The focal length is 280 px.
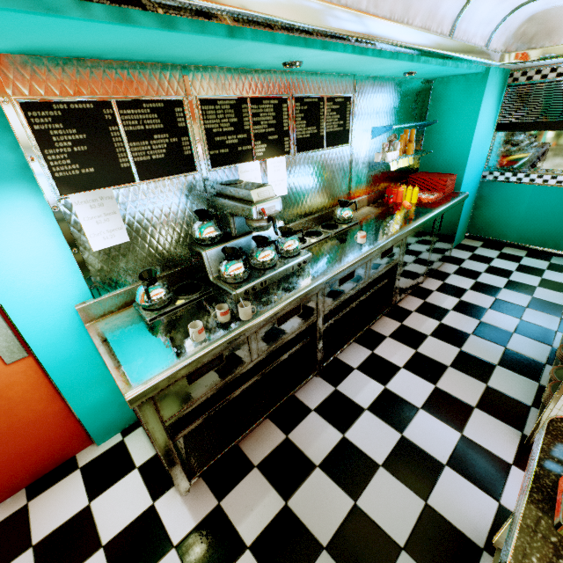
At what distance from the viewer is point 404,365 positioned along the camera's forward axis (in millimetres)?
2924

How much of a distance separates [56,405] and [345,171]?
3.60 meters

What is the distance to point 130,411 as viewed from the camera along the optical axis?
8.17ft

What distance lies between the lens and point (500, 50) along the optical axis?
3268 mm

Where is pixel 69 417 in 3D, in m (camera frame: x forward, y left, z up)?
(2.20, 1.66, -1.06)

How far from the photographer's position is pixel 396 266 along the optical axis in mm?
3344

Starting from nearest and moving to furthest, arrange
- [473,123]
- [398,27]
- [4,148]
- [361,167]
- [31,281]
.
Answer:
[4,148] → [31,281] → [398,27] → [361,167] → [473,123]

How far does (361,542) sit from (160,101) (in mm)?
3082

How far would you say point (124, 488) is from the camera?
2.09 m

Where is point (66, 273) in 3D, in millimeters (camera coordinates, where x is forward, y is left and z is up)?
(1828, 1397, 54)

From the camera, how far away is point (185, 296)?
2.08 m

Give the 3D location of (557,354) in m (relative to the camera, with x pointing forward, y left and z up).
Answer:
(2.49, -2.44, -0.64)

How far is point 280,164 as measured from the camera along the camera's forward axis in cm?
268

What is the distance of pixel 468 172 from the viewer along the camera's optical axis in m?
4.44

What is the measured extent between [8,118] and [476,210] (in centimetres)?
636

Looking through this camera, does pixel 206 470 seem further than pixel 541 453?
Yes

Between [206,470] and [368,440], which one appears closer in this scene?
[206,470]

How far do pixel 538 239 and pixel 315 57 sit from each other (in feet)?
16.6

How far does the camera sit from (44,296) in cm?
179

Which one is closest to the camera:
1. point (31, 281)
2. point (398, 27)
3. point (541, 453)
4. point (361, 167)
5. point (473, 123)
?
point (541, 453)

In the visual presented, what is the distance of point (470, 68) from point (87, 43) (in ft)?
13.3

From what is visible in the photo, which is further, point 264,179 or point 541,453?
point 264,179

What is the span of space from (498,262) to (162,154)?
5.22 meters
